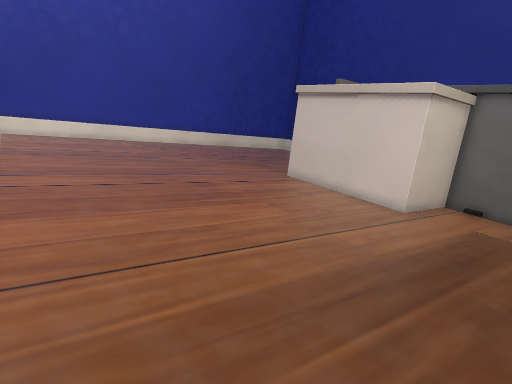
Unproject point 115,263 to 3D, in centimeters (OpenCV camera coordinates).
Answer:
(-20.7, 10.6, 46.4)

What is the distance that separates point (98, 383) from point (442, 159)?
111.1 cm

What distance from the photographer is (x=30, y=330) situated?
313 millimetres

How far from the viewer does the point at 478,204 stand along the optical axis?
105.3 centimetres

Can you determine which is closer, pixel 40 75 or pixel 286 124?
pixel 40 75

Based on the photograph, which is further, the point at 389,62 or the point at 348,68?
the point at 348,68

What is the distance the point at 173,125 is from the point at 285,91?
1048 millimetres

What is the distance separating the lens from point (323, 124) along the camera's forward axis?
1.231 metres

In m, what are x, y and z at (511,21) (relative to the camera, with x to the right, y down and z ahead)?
(1.231, -0.822, 1.514)

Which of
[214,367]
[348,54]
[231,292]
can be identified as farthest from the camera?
[348,54]

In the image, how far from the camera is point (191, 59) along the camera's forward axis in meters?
2.176

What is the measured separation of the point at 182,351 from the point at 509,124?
45.29 inches

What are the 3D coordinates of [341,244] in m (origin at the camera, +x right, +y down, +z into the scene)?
(0.177, 0.109, 0.650)

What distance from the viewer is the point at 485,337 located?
0.392 m

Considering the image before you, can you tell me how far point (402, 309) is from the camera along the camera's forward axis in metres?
0.433

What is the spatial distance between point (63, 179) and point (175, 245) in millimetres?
551

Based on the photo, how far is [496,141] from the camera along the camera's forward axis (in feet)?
3.302

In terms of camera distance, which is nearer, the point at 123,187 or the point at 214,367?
the point at 214,367

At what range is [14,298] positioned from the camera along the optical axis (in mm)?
359

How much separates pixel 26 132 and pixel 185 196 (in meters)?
1.388

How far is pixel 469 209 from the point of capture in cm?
105.9

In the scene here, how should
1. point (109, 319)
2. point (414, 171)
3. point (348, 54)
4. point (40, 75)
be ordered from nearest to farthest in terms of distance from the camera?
point (109, 319) < point (414, 171) < point (40, 75) < point (348, 54)

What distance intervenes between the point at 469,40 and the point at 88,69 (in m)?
2.121
